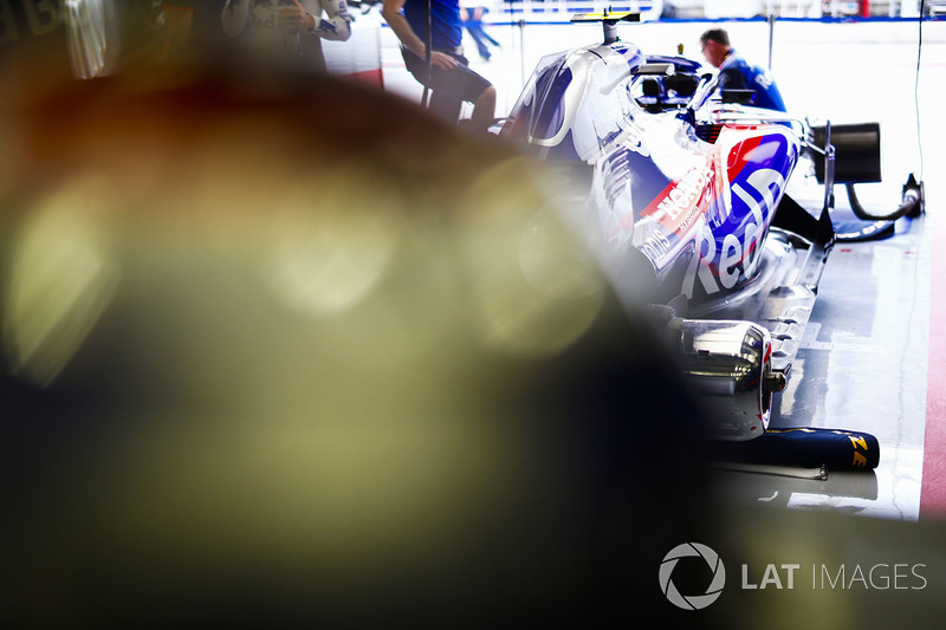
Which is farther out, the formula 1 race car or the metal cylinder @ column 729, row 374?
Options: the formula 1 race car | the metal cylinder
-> the formula 1 race car
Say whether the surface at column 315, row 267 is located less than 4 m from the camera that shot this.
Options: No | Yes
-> Yes
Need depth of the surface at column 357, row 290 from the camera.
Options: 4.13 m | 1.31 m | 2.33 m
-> 2.33 m
